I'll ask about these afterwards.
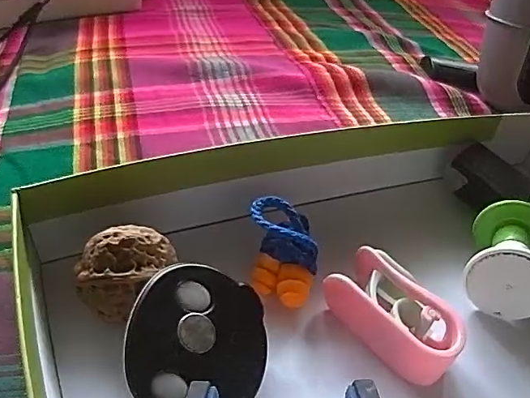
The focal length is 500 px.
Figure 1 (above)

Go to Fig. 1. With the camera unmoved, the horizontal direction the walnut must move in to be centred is right.
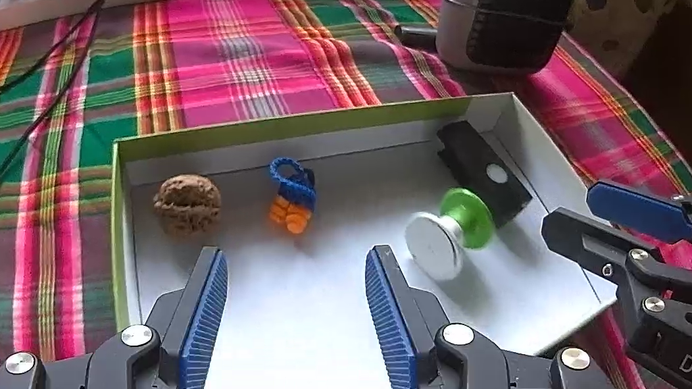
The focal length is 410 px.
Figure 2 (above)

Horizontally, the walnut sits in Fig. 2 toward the left.
